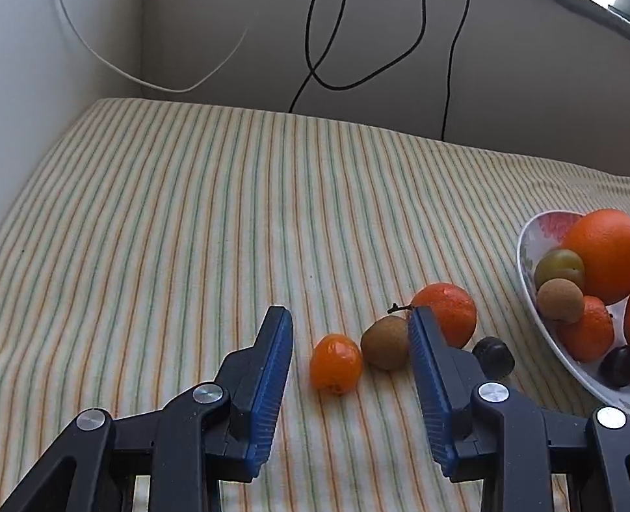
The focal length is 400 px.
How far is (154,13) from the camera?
37.7 cm

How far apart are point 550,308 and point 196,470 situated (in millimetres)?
187

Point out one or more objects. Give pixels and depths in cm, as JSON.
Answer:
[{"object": "striped worktop", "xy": [131, 238], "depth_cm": 21.7}]

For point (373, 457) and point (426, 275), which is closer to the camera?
point (373, 457)

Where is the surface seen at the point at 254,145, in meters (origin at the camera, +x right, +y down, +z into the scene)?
(-0.048, -0.084, 0.298)

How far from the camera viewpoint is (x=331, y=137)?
12.73 inches

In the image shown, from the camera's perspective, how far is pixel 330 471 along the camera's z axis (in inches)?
6.04

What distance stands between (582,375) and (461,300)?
0.272 ft

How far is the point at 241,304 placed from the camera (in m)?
0.20

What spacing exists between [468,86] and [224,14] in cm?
31.8

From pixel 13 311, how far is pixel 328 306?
0.577 feet

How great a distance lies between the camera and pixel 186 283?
20.8 cm

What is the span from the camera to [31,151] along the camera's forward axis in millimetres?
228

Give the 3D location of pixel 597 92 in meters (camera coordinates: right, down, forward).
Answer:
(0.429, -0.241, 0.459)

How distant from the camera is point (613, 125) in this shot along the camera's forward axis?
0.50 meters

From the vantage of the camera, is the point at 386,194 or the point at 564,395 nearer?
the point at 564,395

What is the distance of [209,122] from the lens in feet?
1.01
